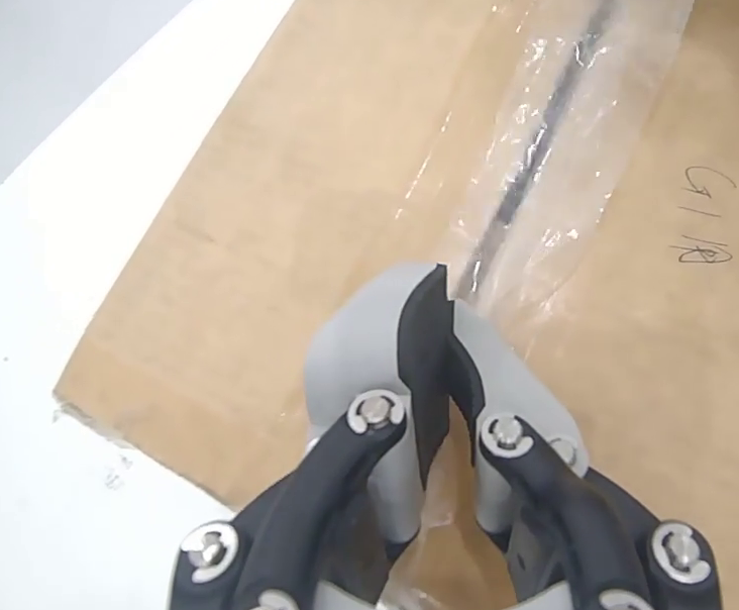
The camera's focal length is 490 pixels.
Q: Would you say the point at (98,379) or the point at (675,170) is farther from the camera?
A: The point at (98,379) is the more distant one.
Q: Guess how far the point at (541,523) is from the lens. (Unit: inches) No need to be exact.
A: It's 3 inches away.
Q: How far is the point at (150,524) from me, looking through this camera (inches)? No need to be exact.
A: 13 inches, roughly.
